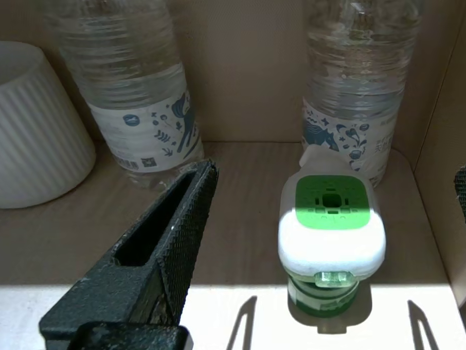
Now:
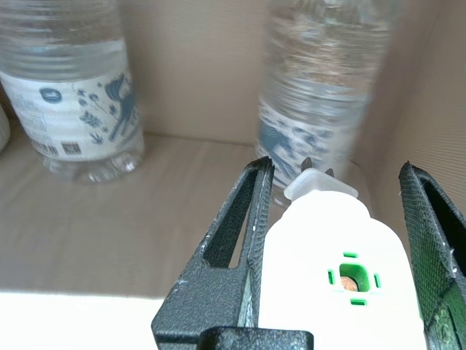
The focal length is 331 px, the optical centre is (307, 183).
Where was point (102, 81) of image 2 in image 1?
[169, 102]
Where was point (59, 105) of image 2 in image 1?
[138, 127]
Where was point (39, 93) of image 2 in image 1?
[122, 120]
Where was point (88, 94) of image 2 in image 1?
[159, 115]
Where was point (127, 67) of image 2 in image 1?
[186, 87]
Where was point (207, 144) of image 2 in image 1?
[257, 145]
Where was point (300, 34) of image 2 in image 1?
[333, 40]
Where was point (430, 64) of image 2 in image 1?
[461, 48]
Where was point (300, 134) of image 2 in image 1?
[342, 129]
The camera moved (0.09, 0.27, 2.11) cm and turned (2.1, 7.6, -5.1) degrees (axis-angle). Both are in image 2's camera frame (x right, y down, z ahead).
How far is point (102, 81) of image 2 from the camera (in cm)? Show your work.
In image 1: (169, 102)
Lens distortion: small
Corrected for the turn = (169, 102) rotated by (-2.1, -7.6, 5.1) degrees = (124, 95)
Parallax in x = 124 - 102 = 22 px
Pixels from centre = 124 - 307 = -183 px
Depth = (focal length × move right - pixels from centre × move ahead) / parallax = (331 × 0.09 - (-183) × 2.11) / 22 = (29.79 - (-386.13)) / 22 = 415.92 / 22 = 18.9 cm
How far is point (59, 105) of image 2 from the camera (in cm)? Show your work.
In image 1: (138, 127)
Lens distortion: small
Corrected for the turn = (138, 127) rotated by (-2.1, -7.6, 5.1) degrees = (85, 117)
Parallax in x = 85 - 59 = 26 px
Pixels from centre = 85 - 307 = -222 px
Depth = (focal length × move right - pixels from centre × move ahead) / parallax = (331 × 0.09 - (-222) × 2.11) / 26 = (29.79 - (-468.42)) / 26 = 498.21 / 26 = 19.2 cm
